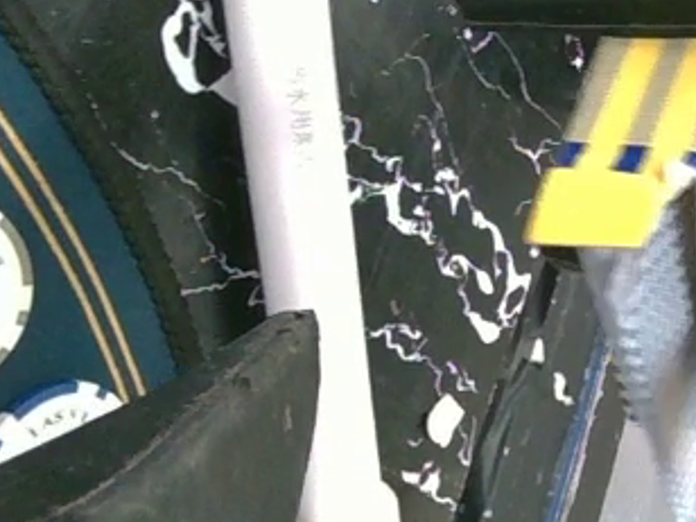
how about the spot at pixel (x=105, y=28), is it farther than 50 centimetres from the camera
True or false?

False.

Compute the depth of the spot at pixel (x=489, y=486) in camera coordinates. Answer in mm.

Depth: 415 millimetres.

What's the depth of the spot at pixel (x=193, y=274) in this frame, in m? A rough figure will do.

0.26 metres from the camera.

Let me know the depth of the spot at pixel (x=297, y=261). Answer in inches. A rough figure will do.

Close to 10 inches.

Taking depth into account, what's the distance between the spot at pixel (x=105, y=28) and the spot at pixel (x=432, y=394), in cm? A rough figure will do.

It comes to 19 centimetres.

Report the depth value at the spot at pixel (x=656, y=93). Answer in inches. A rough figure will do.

Around 5 inches.

